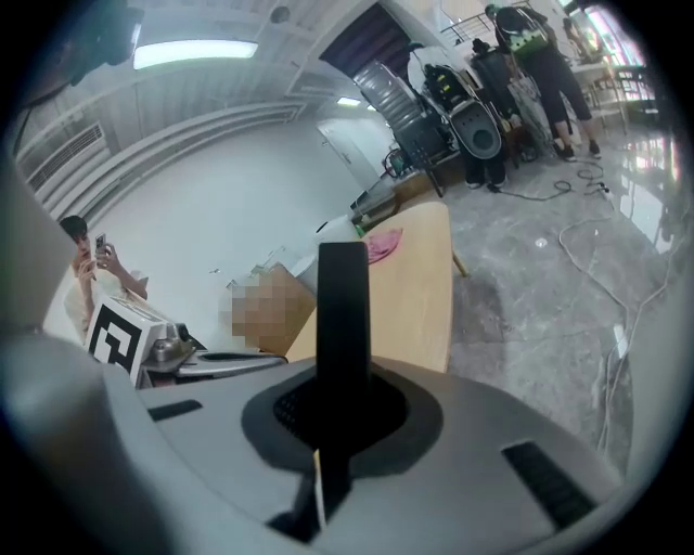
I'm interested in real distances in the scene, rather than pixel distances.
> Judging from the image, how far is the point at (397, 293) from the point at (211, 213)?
203.7 cm
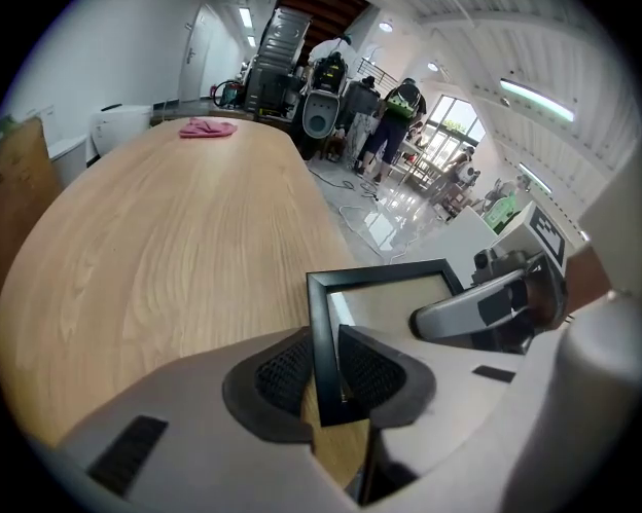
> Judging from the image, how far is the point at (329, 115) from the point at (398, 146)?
106.4 cm
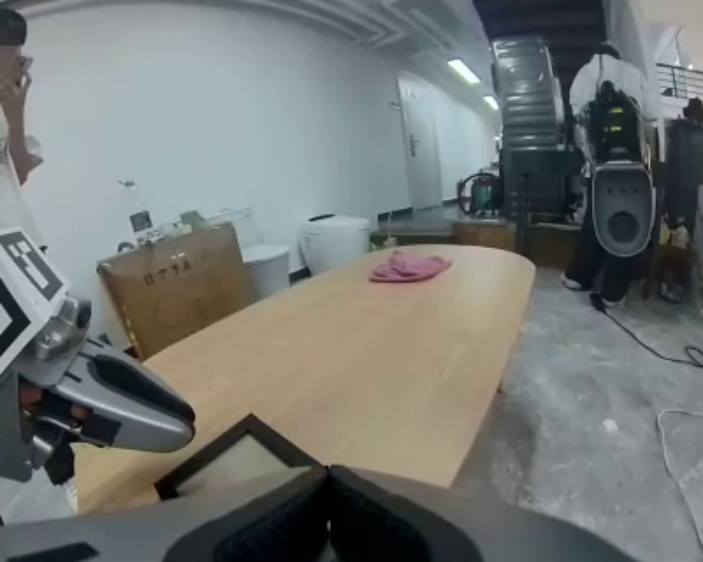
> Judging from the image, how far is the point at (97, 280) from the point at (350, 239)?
167.1 cm
